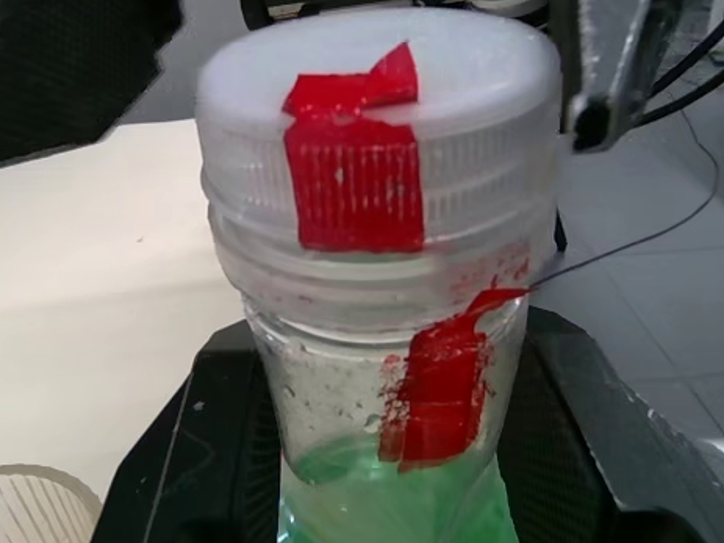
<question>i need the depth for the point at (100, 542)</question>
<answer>Close to 2.2 in.</answer>
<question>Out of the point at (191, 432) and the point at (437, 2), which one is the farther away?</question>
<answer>It's the point at (437, 2).</answer>
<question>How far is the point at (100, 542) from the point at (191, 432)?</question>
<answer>Roughly 0.5 in.</answer>
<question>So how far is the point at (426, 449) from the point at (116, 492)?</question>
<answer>Approximately 1.3 in.</answer>
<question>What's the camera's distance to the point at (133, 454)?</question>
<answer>That's 2.4 in.</answer>
